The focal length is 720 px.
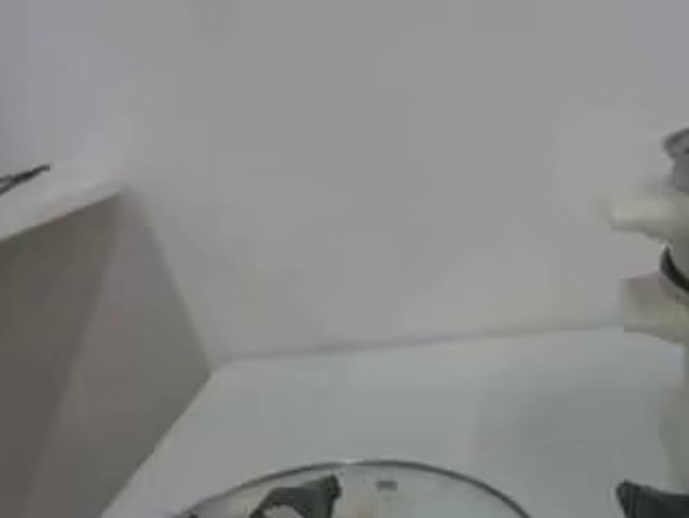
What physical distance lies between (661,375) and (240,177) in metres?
0.44

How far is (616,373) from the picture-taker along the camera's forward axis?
0.60m

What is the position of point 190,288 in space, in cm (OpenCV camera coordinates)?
(-15.8, 3.2, 77.9)

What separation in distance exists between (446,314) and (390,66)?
25.1cm

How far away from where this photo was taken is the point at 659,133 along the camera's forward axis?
657 millimetres

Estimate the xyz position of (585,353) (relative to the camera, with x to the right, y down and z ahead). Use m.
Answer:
(0.228, 0.089, 0.648)

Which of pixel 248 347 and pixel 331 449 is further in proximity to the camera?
pixel 248 347

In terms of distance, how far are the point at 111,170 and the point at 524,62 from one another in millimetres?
418

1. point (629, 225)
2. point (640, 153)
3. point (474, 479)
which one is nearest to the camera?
point (629, 225)

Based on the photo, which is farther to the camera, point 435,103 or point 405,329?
point 405,329

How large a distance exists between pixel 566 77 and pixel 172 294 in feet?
1.49

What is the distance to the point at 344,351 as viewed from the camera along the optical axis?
2.490ft

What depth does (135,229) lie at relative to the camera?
2.532ft

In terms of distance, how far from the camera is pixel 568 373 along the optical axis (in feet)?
2.03

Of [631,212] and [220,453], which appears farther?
[220,453]

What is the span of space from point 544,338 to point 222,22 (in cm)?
42.8

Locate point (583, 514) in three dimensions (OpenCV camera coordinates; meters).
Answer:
(0.153, 0.164, 0.433)

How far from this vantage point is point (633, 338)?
658 mm

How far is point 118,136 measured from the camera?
749mm

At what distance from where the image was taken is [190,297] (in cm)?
78.3

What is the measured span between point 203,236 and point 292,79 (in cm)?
18.3

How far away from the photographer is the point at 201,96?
72.5 cm

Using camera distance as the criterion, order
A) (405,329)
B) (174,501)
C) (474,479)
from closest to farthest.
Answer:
(474,479) → (174,501) → (405,329)
